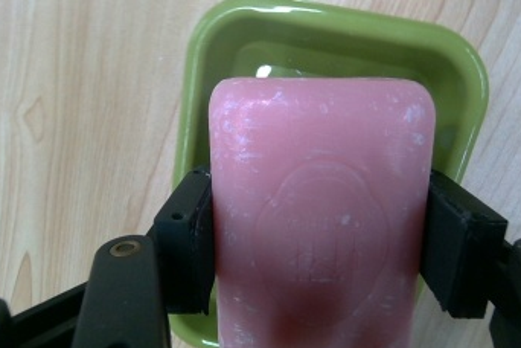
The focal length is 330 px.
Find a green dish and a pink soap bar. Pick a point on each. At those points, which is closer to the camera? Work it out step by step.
Green dish: pixel (284, 38), depth: about 11.1 cm
Pink soap bar: pixel (320, 141), depth: about 7.0 cm
Comparison: 7.0 < 11.1
Closer to the camera: pink soap bar
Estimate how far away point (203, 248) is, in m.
0.076
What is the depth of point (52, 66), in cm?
14.9
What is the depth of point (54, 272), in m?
0.179
